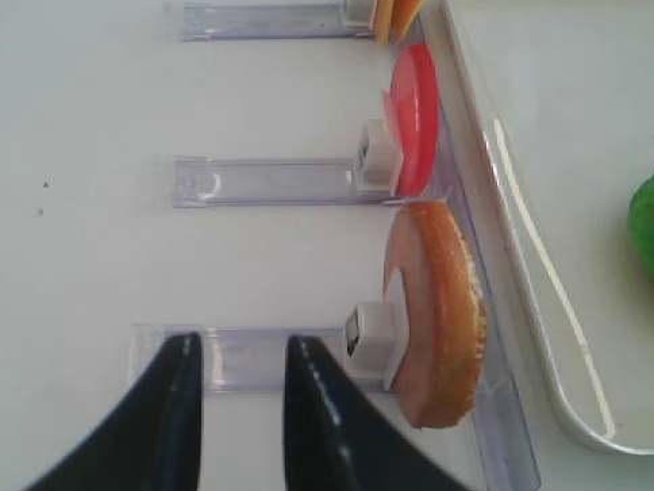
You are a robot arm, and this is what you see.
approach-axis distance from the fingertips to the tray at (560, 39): 37.3 cm.
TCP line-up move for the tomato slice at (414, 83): Right 9.0 cm, up 0.7 cm.
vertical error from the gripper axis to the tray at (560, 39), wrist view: Up 1.1 cm.
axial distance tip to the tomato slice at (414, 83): 23.4 cm.
